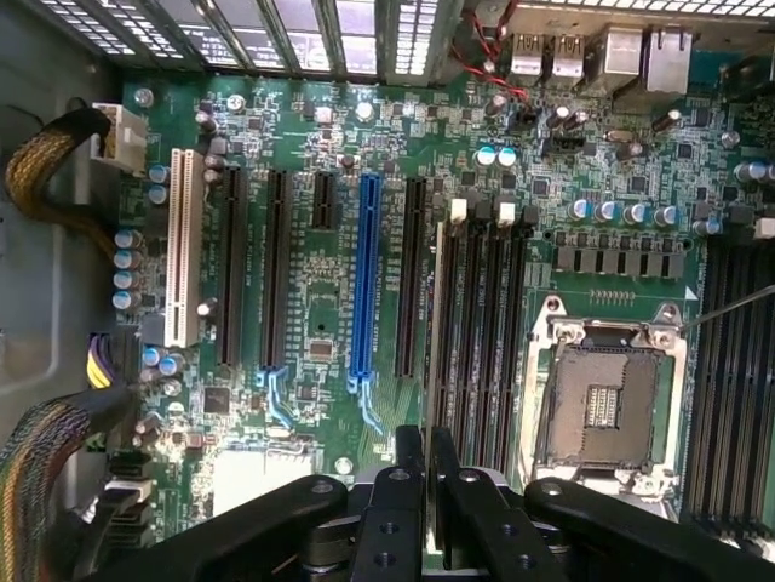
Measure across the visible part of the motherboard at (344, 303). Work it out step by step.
Real span ≈ 26.9 cm
Endpoints: (116, 308), (701, 297)
Span in the image = sqrt((701 - 116)^2 + (308 - 297)^2) = 585 px
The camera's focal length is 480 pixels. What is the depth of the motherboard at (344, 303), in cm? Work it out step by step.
Depth = focal length * real span / span in the image = 480 * 26.9 / 585 = 22.1 cm
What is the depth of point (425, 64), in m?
0.193
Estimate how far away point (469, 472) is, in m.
0.114
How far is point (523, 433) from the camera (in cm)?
22.4
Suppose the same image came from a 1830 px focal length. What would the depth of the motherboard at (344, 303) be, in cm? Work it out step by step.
Depth = focal length * real span / span in the image = 1830 * 26.9 / 585 = 84.1 cm
